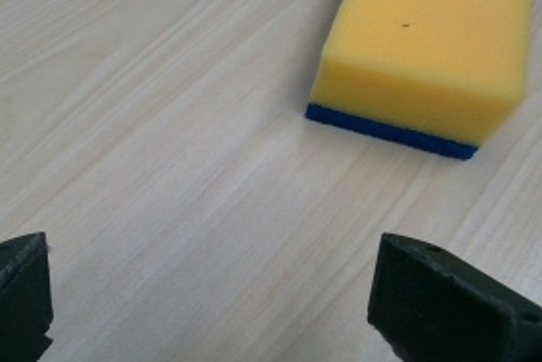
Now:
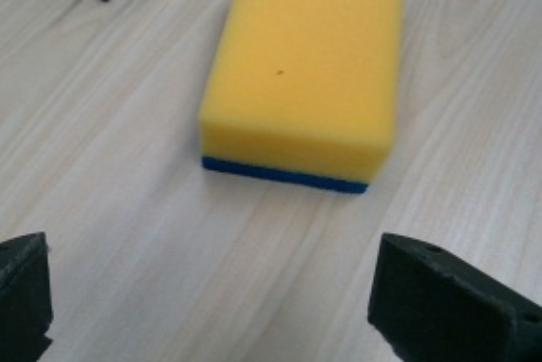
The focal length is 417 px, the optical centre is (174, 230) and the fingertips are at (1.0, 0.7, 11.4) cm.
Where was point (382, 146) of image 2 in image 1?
[509, 99]
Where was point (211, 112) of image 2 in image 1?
[336, 49]
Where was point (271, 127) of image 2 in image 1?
[394, 70]
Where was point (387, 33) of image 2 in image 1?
[517, 3]
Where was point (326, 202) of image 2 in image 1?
[427, 166]
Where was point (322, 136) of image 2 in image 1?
[446, 85]
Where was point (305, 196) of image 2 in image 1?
[406, 158]
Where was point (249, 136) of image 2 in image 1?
[369, 80]
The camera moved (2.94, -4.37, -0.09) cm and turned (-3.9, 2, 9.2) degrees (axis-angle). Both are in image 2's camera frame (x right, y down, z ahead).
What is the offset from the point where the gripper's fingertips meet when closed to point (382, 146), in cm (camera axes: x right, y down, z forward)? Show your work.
Match in image 1: (509, 99)
Lens distortion: small
Corrected for the turn = (509, 99) rotated by (3.9, -2, -9.2) degrees = (467, 20)
Disparity in y = 20 - 146 = -126 px
Pixels from centre = 20 - 230 = -210 px
Depth = (focal length * move down - pixels from centre * move ahead) / disparity = (417 * (-4.37) - (-210) * (-0.09)) / (-126) = (-1822.29 - 18.9) / (-126) = -1841.19 / (-126) = 14.6 cm
Right of the camera = (x - centre x) * depth / focal length = (382 - 174) * 14.6 / 417 = 7.3 cm
Down from the camera = (y - centre y) * depth / focal length = (146 - 230) * 14.6 / 417 = -2.9 cm
Offset = (right, down, depth) - fingertips = (7.3, -2.9, 14.6) - (1.0, 0.7, 11.4) = (6.3, -3.6, 3.2) cm
Between the fingers? no
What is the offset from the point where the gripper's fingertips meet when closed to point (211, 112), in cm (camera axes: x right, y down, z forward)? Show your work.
Match in image 1: (336, 49)
Lens distortion: small
Corrected for the turn = (336, 49) rotated by (3.9, -2, -9.2) degrees = (291, -7)
Disparity in y = -7 - 112 = -119 px
Pixels from centre = -7 - 230 = -237 px
Depth = (focal length * move down - pixels from centre * move ahead) / disparity = (417 * (-4.37) - (-237) * (-0.09)) / (-119) = (-1822.29 - 21.33) / (-119) = -1843.62 / (-119) = 15.5 cm
Right of the camera = (x - centre x) * depth / focal length = (211 - 174) * 15.5 / 417 = 1.4 cm
Down from the camera = (y - centre y) * depth / focal length = (112 - 230) * 15.5 / 417 = -4.4 cm
Offset = (right, down, depth) - fingertips = (1.4, -4.4, 15.5) - (1.0, 0.7, 11.4) = (0.4, -5.1, 4.1) cm
Between the fingers? no
